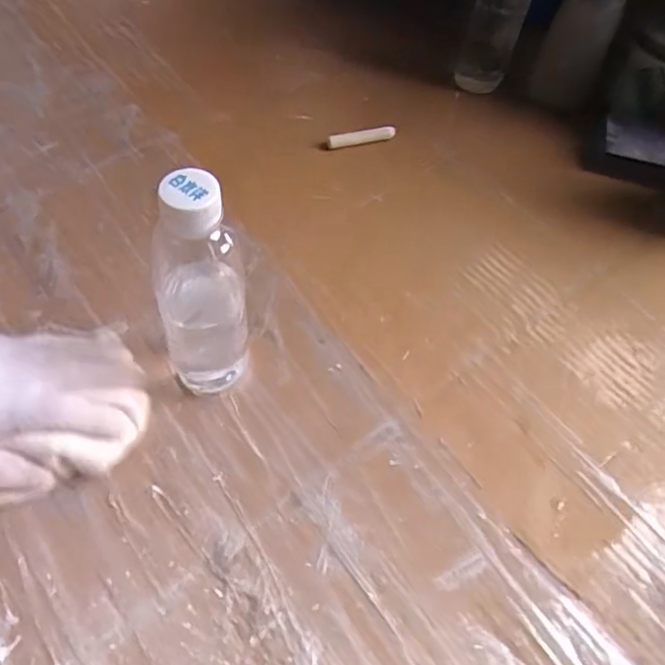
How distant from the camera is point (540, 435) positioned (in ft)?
1.456

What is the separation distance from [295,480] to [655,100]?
0.528 meters

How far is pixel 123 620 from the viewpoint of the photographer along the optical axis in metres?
0.363

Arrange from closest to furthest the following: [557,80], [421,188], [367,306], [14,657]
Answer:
1. [14,657]
2. [367,306]
3. [421,188]
4. [557,80]

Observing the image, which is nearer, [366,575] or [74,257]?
[366,575]

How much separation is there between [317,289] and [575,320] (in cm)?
22.0

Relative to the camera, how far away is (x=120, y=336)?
1.518ft

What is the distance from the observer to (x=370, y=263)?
52.6 cm

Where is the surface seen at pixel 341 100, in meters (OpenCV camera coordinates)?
(0.010, -0.258, 0.639)

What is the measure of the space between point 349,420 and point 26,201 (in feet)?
1.184

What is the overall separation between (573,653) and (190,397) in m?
0.295

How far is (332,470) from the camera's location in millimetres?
422

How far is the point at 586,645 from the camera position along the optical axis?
1.239ft

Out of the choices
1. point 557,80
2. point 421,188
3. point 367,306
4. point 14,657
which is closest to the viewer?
point 14,657

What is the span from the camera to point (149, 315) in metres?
0.469

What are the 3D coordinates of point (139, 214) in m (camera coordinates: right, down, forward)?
(-0.179, -0.110, 0.538)

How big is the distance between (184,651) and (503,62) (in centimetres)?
64.1

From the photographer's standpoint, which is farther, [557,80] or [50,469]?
[557,80]

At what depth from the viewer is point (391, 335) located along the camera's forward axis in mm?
485

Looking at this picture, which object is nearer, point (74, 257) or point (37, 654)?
point (37, 654)

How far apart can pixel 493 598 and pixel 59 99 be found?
60.1 centimetres

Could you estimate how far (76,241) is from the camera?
511mm

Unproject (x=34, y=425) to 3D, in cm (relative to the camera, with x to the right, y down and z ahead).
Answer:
(-18.6, 5.8, 36.9)
